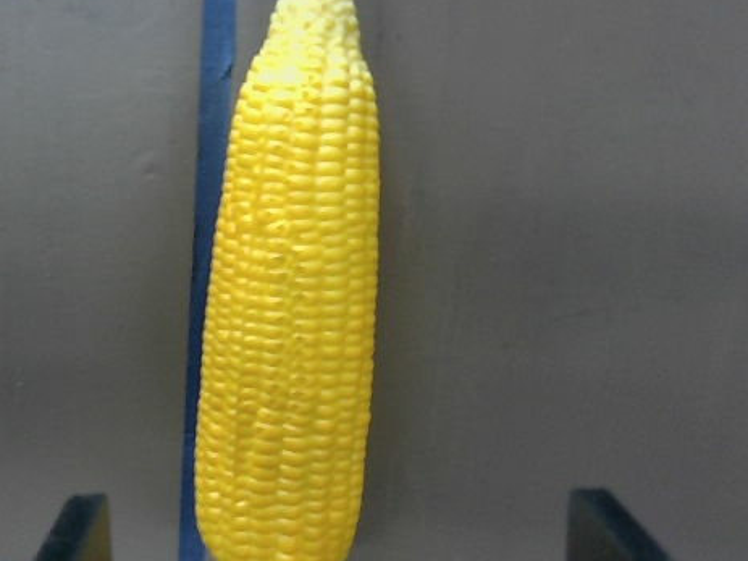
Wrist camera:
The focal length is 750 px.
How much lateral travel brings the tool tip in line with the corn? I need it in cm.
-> 0.7 cm left
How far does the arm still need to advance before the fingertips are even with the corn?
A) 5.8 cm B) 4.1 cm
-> B
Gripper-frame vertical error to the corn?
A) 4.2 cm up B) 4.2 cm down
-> A
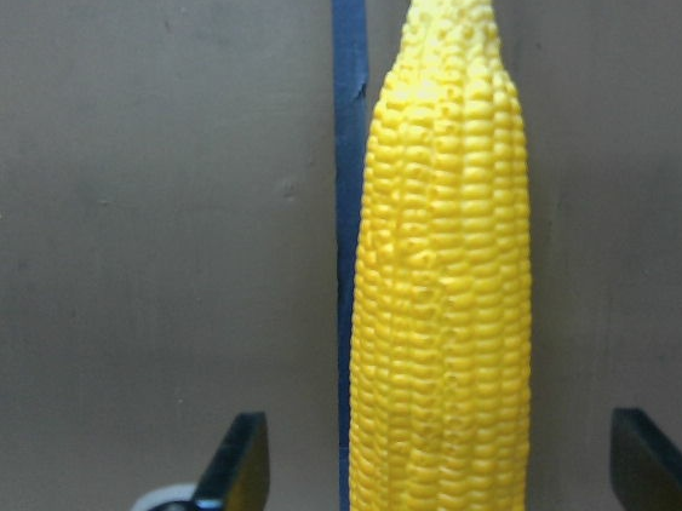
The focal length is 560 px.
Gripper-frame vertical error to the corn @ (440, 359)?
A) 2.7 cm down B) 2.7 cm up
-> B
